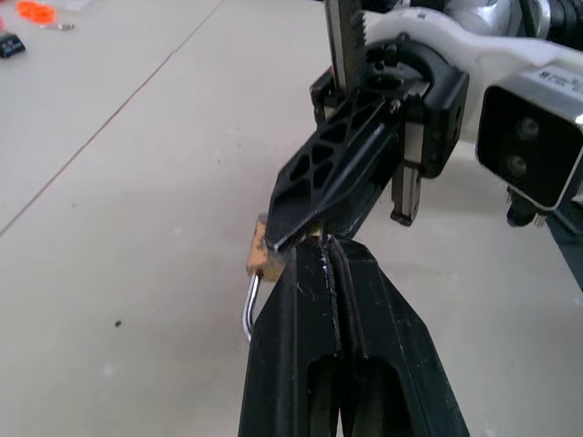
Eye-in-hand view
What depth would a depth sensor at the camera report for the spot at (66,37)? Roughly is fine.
14 inches
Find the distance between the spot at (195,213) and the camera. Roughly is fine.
9 inches
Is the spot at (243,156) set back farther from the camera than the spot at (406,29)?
yep
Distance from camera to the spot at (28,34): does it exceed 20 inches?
nope
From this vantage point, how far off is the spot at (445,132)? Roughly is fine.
5 inches
